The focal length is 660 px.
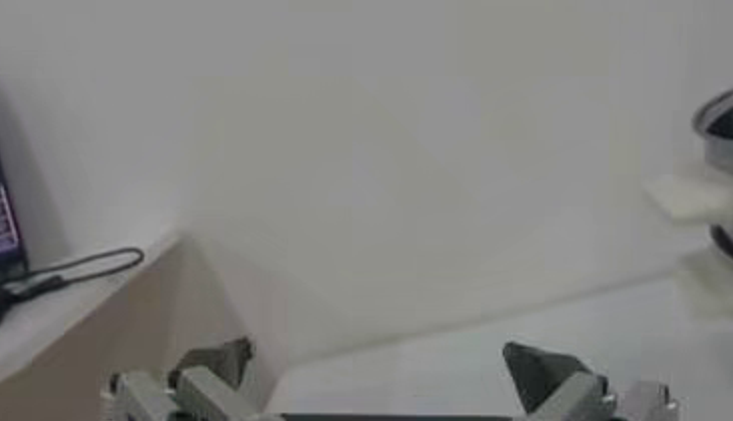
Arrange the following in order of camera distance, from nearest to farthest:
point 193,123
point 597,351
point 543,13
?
1. point 597,351
2. point 543,13
3. point 193,123

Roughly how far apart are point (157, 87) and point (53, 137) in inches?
5.77

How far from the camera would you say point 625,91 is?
0.70 metres

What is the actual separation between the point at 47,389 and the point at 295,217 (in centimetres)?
41.4

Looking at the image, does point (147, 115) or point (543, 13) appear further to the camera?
point (147, 115)

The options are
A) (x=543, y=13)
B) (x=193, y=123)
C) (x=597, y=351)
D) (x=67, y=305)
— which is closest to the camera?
(x=67, y=305)

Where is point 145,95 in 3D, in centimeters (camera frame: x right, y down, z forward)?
(-25.5, -13.3, 75.1)

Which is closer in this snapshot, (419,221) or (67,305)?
(67,305)

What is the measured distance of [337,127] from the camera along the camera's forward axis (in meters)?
0.74

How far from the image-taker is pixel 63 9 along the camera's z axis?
0.74m

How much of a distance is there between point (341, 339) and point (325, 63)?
0.33 meters

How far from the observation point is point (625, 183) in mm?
724

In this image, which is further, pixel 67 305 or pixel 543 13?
pixel 543 13

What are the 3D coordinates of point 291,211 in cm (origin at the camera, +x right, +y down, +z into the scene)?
(-8.8, 0.1, 76.8)

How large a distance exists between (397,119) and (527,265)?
222 mm

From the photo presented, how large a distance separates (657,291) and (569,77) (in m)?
0.25

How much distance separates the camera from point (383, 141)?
2.421ft

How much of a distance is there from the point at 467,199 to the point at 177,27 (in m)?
0.38

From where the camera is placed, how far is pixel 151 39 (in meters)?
0.73

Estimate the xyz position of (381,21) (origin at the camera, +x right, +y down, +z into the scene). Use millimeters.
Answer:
(16, -204, 706)

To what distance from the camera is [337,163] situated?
2.456ft

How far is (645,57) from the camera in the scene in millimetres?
690

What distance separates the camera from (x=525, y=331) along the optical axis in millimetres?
715
